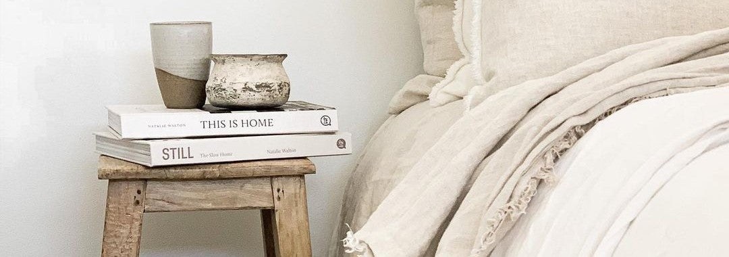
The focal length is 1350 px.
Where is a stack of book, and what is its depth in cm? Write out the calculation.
Pixel: (219, 134)
Edge pixels: (97, 136), (348, 134)
Apparent size = √((348 - 97)² + (136 - 134)²) = 251 px
True size ≈ 32.3 cm
Depth = focal length × true size / apparent size = 1350 × 32.3 / 251 = 173.7 cm
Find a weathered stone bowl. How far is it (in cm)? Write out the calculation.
Pixel: (248, 81)
Edge pixels: (207, 82), (288, 80)
Apparent size = √((288 - 207)² + (82 - 80)²) = 81 px
True size ≈ 10.7 cm
Depth = focal length × true size / apparent size = 1350 × 10.7 / 81 = 178.3 cm
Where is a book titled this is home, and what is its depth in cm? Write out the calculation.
Pixel: (218, 120)
Edge pixels: (109, 122), (336, 118)
Apparent size = √((336 - 109)² + (122 - 118)²) = 227 px
True size ≈ 29.3 cm
Depth = focal length × true size / apparent size = 1350 × 29.3 / 227 = 174.3 cm
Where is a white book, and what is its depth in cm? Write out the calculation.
Pixel: (223, 149)
Edge pixels: (96, 149), (349, 145)
Apparent size = √((349 - 96)² + (149 - 145)²) = 253 px
True size ≈ 32.5 cm
Depth = focal length × true size / apparent size = 1350 × 32.5 / 253 = 173.4 cm
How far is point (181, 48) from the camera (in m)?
1.82
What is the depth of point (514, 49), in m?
1.68
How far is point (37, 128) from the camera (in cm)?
207.5
